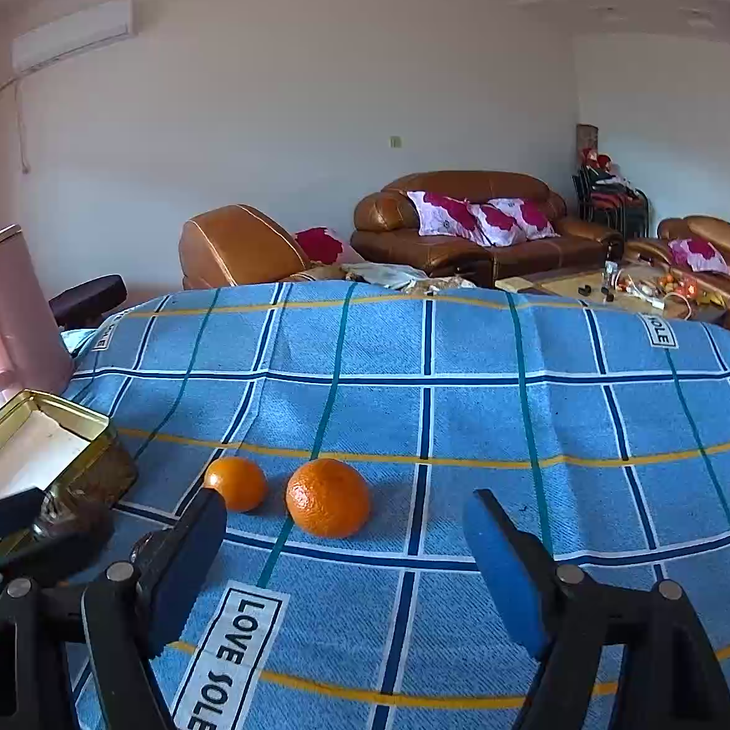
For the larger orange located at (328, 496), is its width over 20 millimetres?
Yes.

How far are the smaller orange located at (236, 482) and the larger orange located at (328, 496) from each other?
Around 61 millimetres.

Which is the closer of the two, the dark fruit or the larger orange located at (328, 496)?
The dark fruit.

